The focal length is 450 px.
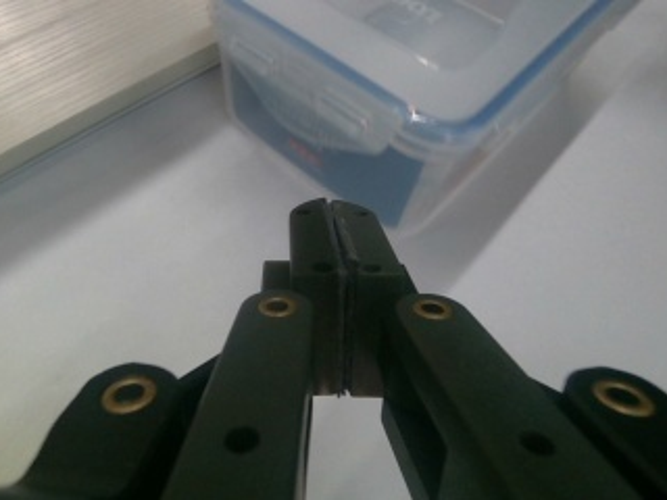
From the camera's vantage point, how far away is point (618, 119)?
261 mm

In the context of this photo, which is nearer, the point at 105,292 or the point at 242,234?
the point at 105,292

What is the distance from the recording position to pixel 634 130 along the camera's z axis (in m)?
0.26

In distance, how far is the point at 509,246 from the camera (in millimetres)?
203

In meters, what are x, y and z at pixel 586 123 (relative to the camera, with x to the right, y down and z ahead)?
(0.137, -0.068, 0.256)

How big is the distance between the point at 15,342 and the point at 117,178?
0.261ft

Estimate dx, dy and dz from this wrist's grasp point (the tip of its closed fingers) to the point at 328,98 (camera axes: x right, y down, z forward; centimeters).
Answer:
(-0.3, -5.4, 4.5)

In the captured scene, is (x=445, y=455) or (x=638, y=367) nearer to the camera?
(x=445, y=455)

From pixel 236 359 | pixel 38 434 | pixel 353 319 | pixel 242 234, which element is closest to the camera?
pixel 236 359

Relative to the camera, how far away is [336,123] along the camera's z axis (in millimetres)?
163

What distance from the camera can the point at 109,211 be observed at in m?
0.18

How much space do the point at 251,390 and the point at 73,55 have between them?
22.4 centimetres

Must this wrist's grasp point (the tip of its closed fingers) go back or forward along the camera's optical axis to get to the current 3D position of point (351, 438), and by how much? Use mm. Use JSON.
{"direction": "forward", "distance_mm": 38}

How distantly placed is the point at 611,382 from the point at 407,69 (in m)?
0.12

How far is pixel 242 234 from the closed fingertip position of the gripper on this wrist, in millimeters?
86

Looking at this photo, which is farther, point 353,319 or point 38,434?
point 38,434

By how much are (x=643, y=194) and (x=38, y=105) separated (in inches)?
11.32

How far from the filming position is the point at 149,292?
0.17 meters

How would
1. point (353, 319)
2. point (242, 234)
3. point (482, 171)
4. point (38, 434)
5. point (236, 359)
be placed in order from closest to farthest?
point (236, 359) < point (353, 319) < point (38, 434) < point (242, 234) < point (482, 171)

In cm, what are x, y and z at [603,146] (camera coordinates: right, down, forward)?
(14.0, -5.4, 24.7)

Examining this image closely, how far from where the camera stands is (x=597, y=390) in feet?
0.21

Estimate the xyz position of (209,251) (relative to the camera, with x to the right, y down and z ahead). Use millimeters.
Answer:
(-51, 0, 181)

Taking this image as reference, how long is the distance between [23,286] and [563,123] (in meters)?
0.27

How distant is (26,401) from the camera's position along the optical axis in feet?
0.47

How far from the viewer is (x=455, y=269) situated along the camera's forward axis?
0.19 metres

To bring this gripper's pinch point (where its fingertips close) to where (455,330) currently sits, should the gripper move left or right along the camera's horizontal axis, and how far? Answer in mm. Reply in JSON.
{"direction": "right", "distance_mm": 18}

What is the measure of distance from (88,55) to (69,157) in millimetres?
56
